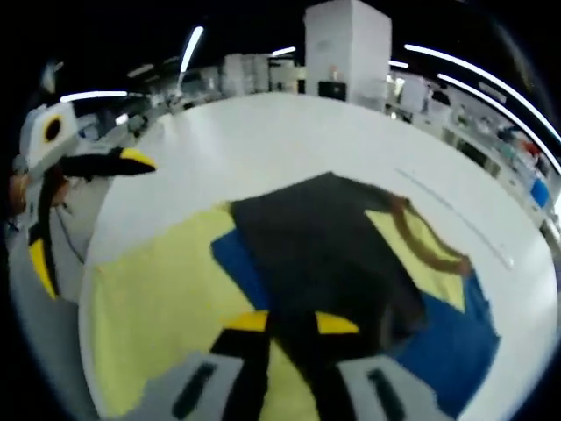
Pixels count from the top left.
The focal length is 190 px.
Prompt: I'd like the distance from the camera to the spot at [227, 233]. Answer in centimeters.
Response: The spot at [227, 233] sits about 18.5 centimeters away.

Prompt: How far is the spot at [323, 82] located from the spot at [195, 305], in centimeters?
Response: Just about 280.1 centimeters.

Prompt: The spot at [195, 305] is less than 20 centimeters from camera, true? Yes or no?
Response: yes

